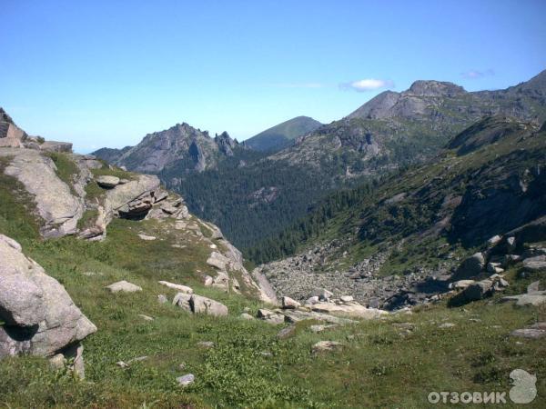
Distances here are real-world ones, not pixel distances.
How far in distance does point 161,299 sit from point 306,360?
13760 mm

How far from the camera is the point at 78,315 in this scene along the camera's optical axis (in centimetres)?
1681

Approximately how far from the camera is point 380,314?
34344 mm

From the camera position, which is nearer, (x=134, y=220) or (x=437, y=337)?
(x=437, y=337)

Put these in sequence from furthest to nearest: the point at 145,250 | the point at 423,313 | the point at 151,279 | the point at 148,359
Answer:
the point at 145,250
the point at 151,279
the point at 423,313
the point at 148,359

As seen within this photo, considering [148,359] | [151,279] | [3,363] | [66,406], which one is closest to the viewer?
[66,406]

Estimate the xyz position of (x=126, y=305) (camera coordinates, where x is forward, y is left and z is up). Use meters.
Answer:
(26.89, 8.98, -6.20)

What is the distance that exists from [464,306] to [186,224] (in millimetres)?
38173

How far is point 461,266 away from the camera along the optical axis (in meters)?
45.4

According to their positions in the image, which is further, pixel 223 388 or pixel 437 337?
pixel 437 337

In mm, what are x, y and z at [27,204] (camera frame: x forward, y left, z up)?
(40375, 22492, -42)

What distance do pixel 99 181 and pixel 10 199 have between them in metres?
11.9

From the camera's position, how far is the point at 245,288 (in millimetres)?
48906

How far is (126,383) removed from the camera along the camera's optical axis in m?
15.1

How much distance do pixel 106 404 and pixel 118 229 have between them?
40158 millimetres

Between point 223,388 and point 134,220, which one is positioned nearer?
point 223,388

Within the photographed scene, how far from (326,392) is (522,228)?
144 ft

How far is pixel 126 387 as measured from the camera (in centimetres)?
1246

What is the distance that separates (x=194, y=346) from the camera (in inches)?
854

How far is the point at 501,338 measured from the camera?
1884cm

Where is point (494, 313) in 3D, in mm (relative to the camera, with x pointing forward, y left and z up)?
(24062, -12111, -5944)

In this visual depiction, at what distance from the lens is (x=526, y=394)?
14.3m

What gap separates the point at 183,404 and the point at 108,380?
4209 millimetres
